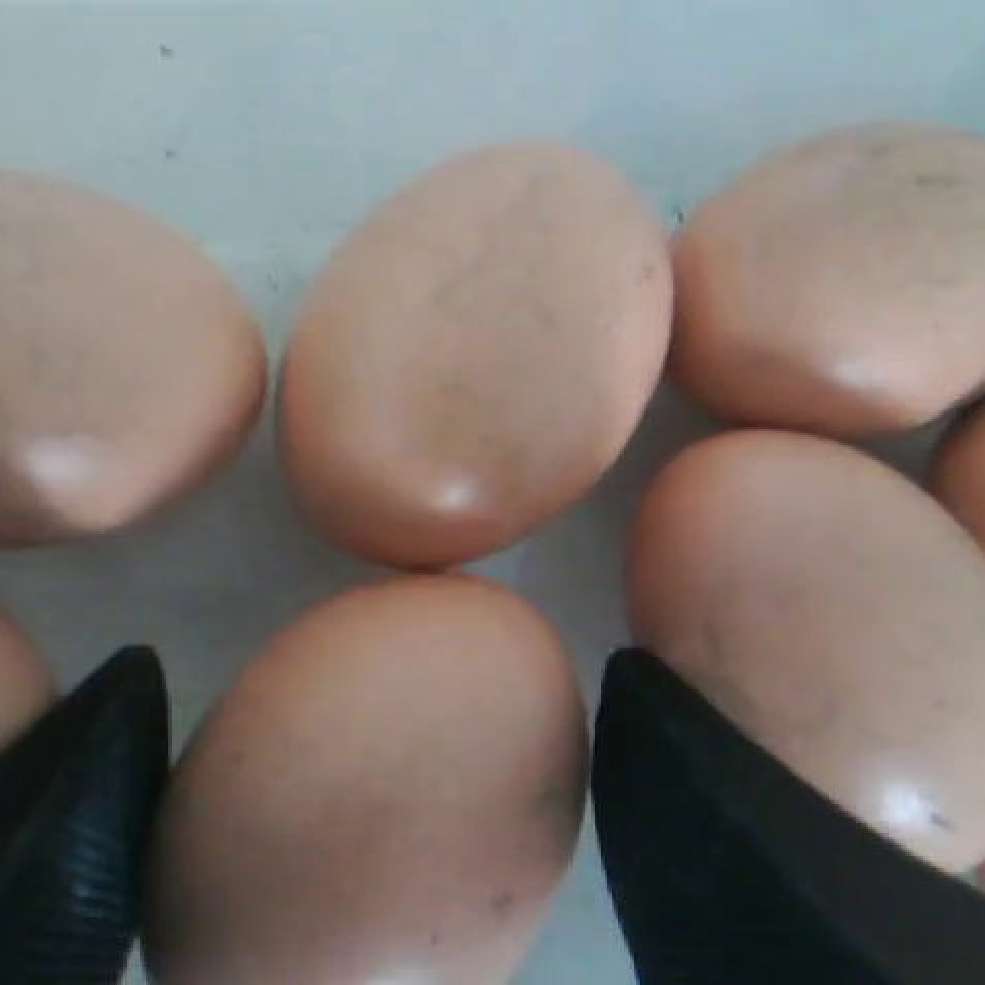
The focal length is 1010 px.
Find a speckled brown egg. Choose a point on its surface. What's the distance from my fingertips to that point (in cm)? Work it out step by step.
Where the fingertips would meet: pixel (387, 719), depth ~ 12.0 cm
Speckled brown egg: pixel (862, 278), depth ~ 11.7 cm
Forward = object depth - fingertip depth = 11.7 - 12.0 = -0.3 cm
Right of the fingertips ~ 5.5 cm
Down from the fingertips ~ -5.2 cm
Distance = sqrt(forward**2 + right**2 + down**2) = sqrt((-0.3)**2 + 5.5**2 + (-5.2)**2) = 7.6 cm
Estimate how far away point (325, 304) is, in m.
0.112
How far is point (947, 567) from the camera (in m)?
0.113
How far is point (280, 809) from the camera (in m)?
0.091
